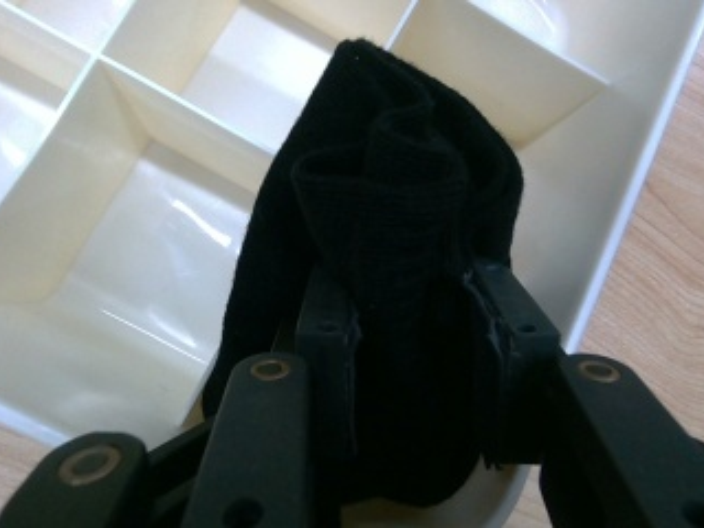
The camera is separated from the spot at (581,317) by 8.4 centimetres.
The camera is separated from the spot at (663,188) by 18.2 centimetres.
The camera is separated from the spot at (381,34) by 15.6 centimetres.
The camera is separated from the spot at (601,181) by 10.6 centimetres.
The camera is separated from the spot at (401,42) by 14.7 centimetres.
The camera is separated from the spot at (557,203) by 12.5 centimetres.
